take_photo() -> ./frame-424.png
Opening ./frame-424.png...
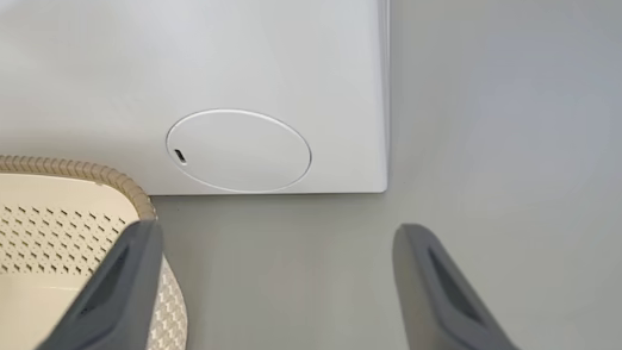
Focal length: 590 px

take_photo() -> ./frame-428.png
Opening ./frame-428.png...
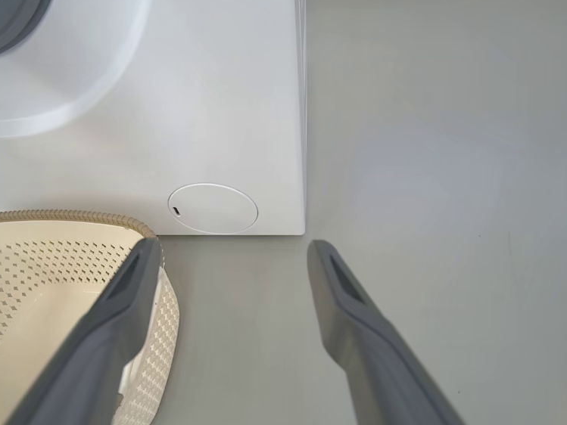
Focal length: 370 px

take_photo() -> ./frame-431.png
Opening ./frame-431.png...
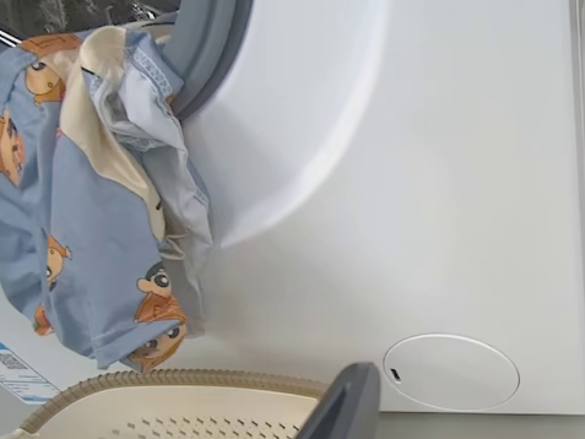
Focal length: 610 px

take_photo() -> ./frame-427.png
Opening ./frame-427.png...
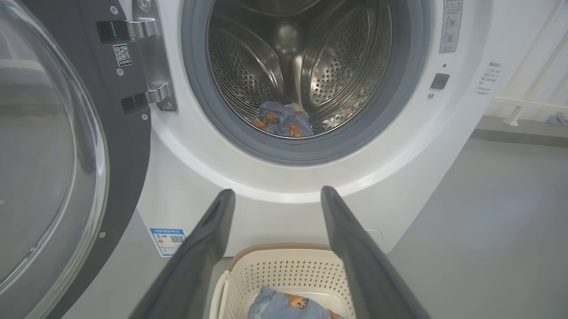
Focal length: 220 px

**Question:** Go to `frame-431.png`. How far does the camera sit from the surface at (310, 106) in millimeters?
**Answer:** 339mm

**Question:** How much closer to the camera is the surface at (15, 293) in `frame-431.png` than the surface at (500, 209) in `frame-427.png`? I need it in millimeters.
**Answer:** 319mm

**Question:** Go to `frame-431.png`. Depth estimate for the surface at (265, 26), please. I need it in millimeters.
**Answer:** 323mm

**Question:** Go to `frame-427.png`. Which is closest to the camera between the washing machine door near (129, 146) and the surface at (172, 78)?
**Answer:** The washing machine door near (129, 146)

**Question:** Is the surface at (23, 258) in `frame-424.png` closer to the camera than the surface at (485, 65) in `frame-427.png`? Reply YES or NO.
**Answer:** NO

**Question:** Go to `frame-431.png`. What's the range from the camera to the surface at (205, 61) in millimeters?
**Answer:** 349mm

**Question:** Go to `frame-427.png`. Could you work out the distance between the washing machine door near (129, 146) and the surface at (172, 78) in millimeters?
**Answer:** 118mm

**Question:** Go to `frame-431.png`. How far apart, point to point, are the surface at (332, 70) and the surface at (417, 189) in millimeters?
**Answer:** 75mm

